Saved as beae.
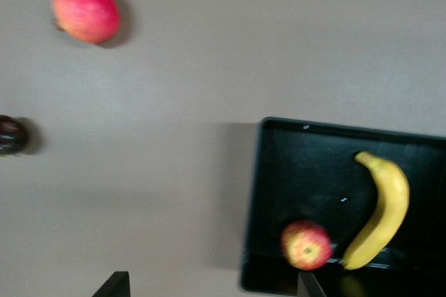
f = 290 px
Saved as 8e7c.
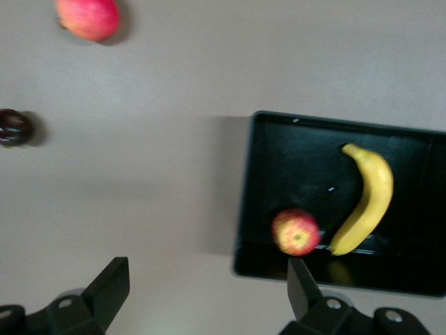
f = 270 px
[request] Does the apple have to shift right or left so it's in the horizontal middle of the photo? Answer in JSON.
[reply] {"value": "left"}
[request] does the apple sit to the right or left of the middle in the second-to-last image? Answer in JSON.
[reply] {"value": "right"}
